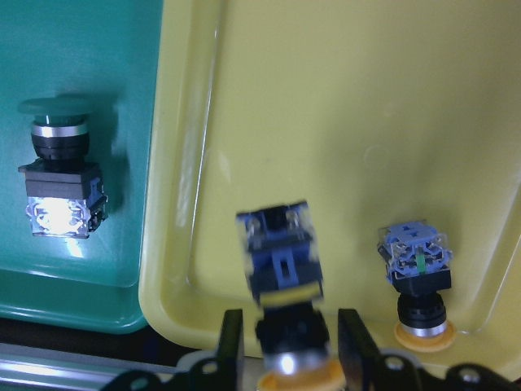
1. How far apart are the jaw tips and the blurred yellow button at [280, 265]? (Unit: inches) Number only.
1.1
